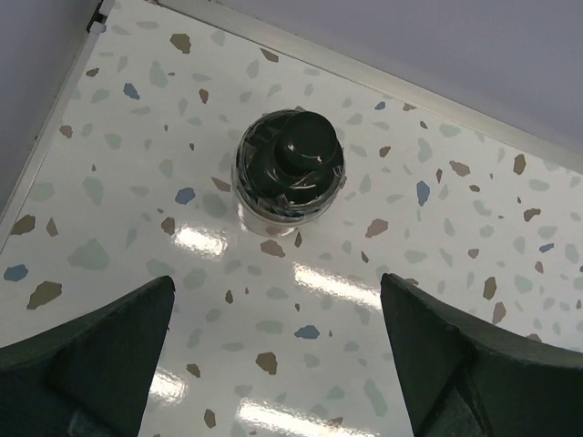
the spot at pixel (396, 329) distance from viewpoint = 13 centimetres
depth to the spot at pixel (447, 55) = 29 centimetres
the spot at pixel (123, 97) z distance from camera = 28 centimetres
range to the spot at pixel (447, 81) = 32 centimetres
